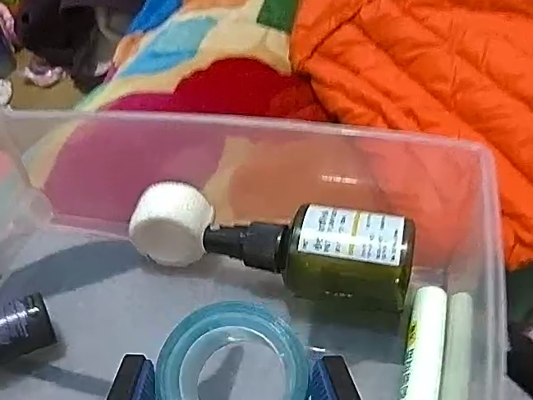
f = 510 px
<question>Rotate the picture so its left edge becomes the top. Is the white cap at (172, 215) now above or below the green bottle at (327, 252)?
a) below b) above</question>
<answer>b</answer>
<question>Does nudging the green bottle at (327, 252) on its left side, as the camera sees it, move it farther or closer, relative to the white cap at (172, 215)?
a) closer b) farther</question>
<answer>b</answer>
